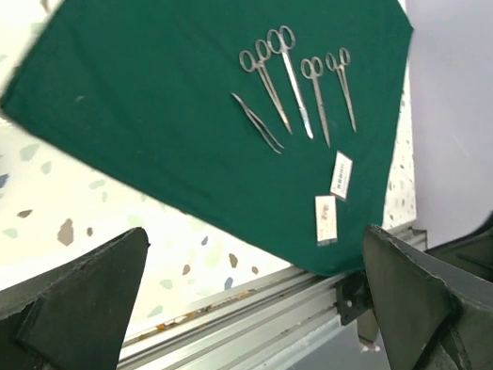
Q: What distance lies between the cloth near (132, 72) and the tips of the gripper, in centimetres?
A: about 24 centimetres
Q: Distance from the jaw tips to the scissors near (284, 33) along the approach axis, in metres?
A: about 0.39 metres
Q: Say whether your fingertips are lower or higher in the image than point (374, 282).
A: higher
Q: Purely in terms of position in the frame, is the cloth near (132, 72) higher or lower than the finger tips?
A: higher
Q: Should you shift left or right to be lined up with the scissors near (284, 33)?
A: right
